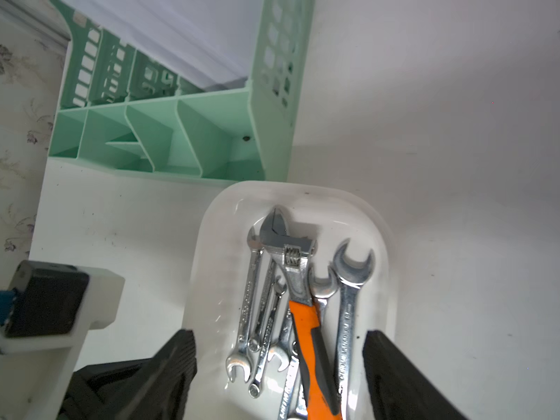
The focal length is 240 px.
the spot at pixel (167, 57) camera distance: 21 cm.
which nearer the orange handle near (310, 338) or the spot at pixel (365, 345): The spot at pixel (365, 345).
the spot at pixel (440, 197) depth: 20 cm.
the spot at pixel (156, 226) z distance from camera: 33 cm.
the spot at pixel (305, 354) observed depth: 21 cm.
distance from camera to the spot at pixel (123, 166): 33 cm.
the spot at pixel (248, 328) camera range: 25 cm.
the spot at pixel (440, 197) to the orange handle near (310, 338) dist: 16 cm.
